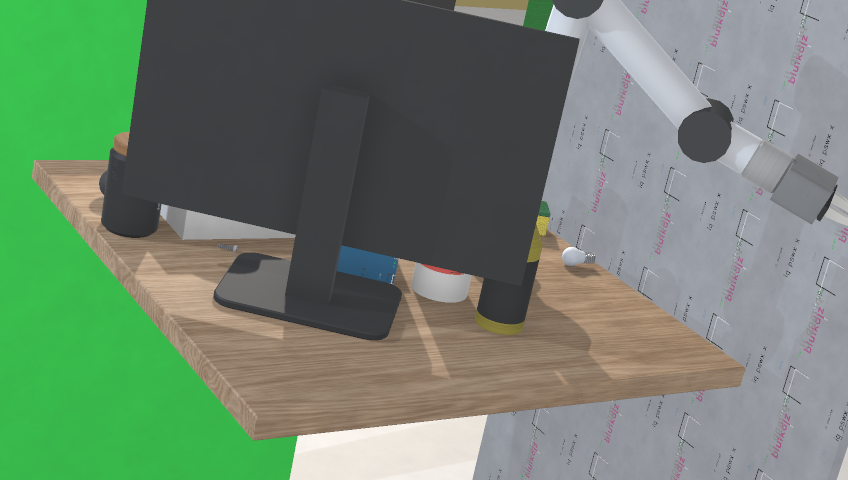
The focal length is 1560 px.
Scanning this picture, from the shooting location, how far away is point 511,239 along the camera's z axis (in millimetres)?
1897

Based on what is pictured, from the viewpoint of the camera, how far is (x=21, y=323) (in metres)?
2.685

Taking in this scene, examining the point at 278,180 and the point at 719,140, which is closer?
the point at 278,180

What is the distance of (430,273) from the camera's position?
2022 mm

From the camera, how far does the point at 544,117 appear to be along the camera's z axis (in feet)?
6.037

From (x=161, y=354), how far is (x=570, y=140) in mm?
848

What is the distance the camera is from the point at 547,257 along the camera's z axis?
2260 mm

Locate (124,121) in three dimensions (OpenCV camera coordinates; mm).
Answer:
(-506, -200, 2629)

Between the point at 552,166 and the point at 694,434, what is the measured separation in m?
0.556

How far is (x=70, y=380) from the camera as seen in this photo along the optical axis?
2.783 m

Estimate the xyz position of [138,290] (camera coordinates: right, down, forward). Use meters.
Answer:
(-0.350, 0.062, 1.910)

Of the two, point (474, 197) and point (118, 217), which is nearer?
point (474, 197)

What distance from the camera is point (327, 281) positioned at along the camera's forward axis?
6.284 ft

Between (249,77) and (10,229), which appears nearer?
(249,77)

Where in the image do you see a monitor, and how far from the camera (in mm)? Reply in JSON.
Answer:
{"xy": [348, 141], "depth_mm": 1851}

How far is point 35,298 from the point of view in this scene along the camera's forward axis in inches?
105.48

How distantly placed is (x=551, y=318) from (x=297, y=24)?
0.524m

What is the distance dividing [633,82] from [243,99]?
867 mm
